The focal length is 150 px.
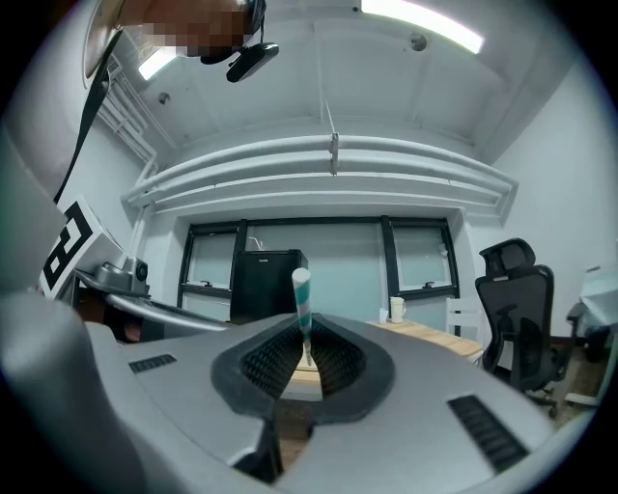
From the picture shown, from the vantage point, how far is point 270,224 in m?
1.685

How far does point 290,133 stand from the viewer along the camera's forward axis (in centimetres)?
162.6

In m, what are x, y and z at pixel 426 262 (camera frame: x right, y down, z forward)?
(1.354, 0.236, 1.429)

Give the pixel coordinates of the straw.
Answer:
[300,294]

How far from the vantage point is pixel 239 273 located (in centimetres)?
79.1

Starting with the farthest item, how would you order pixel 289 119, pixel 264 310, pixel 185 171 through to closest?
pixel 289 119
pixel 185 171
pixel 264 310

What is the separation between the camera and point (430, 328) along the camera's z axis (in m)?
0.647

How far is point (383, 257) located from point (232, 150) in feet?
5.847

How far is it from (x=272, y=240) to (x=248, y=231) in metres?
0.354

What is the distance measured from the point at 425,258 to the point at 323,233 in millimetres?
1245

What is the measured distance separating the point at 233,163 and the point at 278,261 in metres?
1.096

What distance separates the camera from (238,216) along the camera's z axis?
1598 mm

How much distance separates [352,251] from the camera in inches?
61.34

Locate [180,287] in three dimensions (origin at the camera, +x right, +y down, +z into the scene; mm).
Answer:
(-1726, 588, 1501)

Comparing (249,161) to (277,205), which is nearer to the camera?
(249,161)

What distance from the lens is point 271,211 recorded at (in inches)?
59.69

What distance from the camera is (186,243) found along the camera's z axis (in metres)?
1.676

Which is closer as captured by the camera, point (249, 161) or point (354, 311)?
point (249, 161)
